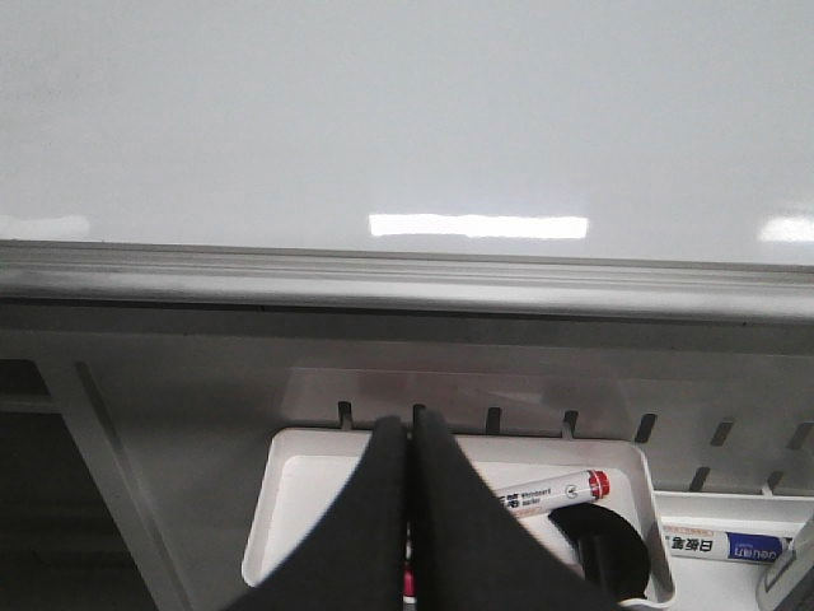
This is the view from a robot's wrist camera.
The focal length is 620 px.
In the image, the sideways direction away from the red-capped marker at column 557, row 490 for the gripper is left.
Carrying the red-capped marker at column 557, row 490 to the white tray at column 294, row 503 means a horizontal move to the left in the frame.
